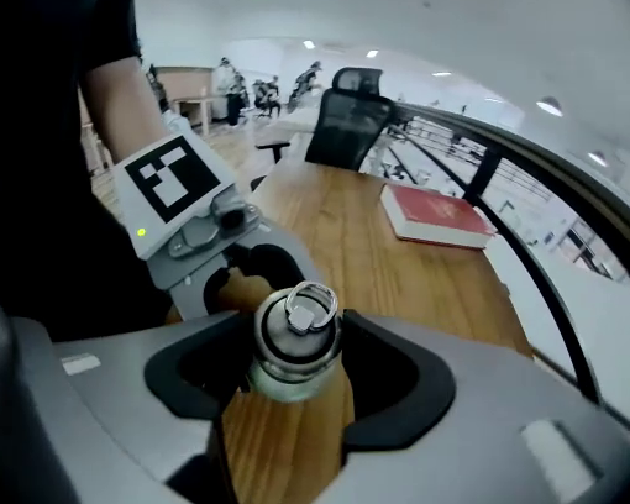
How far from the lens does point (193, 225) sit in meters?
0.12

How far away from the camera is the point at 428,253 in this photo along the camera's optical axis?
0.35 meters

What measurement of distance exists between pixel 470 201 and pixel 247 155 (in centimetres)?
241.5

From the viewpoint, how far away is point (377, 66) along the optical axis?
2699 mm

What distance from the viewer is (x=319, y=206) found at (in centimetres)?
40.4

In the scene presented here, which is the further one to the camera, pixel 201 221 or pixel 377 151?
pixel 377 151

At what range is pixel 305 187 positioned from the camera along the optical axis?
45.6 cm

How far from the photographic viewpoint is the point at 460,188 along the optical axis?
0.59 meters

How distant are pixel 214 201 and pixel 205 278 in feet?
0.18

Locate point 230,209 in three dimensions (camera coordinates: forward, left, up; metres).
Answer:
(0.116, 0.058, 0.028)

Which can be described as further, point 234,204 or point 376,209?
point 376,209

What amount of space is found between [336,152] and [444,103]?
444.7cm

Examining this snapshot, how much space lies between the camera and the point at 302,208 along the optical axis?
390 millimetres

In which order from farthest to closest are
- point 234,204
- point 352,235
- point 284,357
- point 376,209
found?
point 376,209 > point 352,235 > point 234,204 > point 284,357

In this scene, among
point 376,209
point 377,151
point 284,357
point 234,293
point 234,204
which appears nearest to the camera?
point 284,357

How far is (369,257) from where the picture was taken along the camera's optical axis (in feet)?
1.05

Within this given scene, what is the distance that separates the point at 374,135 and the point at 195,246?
1.01m

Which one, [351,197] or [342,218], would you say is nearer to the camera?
[342,218]

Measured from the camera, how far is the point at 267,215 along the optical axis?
1.170 feet

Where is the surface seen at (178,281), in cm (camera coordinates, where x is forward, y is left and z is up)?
(11.2, 9.5, -2.4)

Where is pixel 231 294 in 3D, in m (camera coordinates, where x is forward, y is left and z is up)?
(0.235, 0.110, -0.060)

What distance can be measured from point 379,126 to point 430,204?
65.8cm

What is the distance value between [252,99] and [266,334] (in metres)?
4.51
